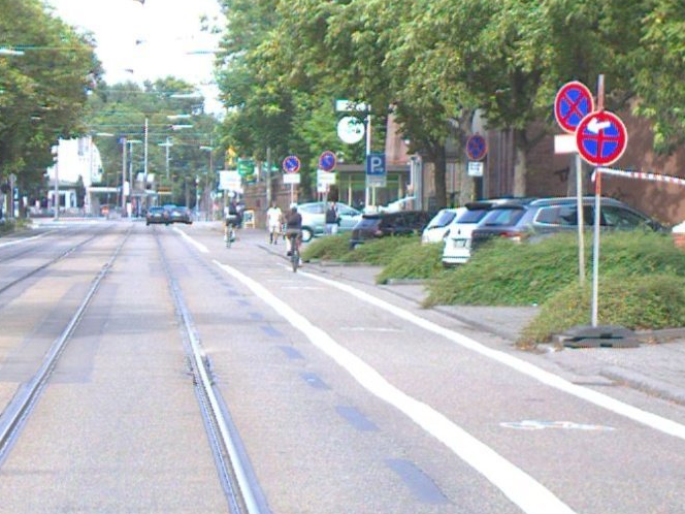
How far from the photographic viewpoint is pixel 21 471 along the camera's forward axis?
2018 cm

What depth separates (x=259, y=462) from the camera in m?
21.4

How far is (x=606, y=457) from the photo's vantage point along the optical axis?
72.8 ft

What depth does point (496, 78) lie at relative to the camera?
7915 centimetres

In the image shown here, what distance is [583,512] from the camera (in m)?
18.1

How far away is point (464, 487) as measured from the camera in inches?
756
